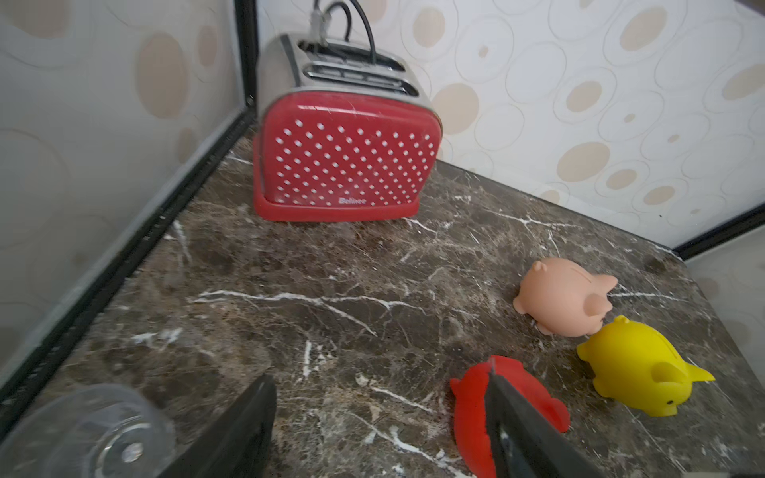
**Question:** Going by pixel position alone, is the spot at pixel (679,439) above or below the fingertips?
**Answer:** In the picture, the spot at pixel (679,439) is below the fingertips.

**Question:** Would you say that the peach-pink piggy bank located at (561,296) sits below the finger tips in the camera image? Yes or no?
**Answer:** No.

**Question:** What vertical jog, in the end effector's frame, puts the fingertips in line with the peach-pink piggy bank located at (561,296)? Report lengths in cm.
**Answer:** The gripper should go 15.9 centimeters down.

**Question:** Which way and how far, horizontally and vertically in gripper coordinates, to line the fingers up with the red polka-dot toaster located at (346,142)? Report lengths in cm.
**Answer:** The gripper should go 3.9 centimeters left and 3.9 centimeters up.

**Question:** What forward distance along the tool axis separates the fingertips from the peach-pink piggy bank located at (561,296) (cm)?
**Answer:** About 25.1 centimeters, forward only.

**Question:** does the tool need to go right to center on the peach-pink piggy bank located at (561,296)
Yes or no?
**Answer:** Yes.

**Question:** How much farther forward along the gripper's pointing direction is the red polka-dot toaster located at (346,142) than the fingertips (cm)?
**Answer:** 28.3 centimeters more.

